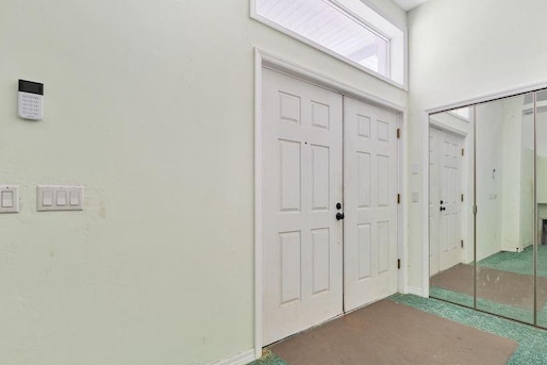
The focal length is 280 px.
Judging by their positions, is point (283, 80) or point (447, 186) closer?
point (283, 80)

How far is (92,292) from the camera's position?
4.61 feet

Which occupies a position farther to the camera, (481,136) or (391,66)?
(391,66)

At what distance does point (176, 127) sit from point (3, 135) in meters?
0.70

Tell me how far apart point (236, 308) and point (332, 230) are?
3.51 feet

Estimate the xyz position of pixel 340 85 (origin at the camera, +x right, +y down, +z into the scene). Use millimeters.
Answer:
(596, -843, 2448)

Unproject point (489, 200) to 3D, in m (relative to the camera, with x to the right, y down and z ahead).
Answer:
(2.10, 0.18, 2.51)

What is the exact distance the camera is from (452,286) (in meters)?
2.69

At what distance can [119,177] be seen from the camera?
151 centimetres

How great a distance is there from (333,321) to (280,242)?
3.07 feet

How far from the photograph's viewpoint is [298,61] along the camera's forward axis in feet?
7.24

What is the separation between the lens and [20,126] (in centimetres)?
131

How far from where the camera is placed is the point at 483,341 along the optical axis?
6.23 feet

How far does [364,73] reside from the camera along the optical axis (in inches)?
105

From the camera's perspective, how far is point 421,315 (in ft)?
7.81

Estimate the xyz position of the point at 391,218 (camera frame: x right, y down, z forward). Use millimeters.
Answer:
(1306, 402, 2937)

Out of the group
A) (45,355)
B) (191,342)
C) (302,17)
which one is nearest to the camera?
(45,355)

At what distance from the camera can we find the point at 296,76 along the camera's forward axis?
2.26 m

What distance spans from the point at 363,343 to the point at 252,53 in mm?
2245

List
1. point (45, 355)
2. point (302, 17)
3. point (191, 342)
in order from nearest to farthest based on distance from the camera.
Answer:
point (45, 355) → point (191, 342) → point (302, 17)

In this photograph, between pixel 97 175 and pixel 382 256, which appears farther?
pixel 382 256

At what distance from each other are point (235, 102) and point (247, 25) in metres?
0.55

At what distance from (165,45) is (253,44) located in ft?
1.94
